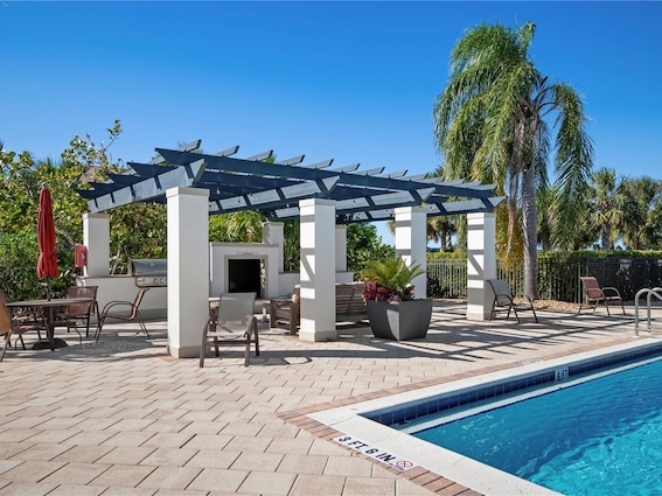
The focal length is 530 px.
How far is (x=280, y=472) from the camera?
136 inches

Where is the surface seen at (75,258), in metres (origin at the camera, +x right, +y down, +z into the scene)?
(-5.91, 0.24, 12.40)

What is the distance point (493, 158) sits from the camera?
14.1 meters

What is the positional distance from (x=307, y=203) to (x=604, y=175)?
87.1 ft

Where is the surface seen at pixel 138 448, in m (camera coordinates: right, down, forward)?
(-1.41, 1.47, 3.92)

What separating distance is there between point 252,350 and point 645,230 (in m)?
28.0

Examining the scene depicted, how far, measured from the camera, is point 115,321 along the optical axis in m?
12.3

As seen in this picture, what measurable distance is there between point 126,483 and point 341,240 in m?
13.9

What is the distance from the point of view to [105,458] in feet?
12.2

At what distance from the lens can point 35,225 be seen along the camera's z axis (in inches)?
546

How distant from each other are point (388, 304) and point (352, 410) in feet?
14.3

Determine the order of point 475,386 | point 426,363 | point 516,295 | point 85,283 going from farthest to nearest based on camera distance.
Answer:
point 516,295 > point 85,283 > point 426,363 > point 475,386

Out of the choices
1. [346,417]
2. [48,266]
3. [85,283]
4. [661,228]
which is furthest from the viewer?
[661,228]

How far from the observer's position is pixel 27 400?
5303 millimetres

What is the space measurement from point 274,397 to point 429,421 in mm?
1529

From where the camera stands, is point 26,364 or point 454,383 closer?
point 454,383

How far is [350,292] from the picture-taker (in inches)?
396

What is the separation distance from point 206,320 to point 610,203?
28.7 meters

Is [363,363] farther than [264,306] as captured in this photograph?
No

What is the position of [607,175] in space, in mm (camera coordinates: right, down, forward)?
(15740, -4115, 30221)

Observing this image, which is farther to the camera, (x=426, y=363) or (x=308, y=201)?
(x=308, y=201)

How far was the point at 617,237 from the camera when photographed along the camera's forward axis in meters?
29.5

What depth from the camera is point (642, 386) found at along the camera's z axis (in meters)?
6.73
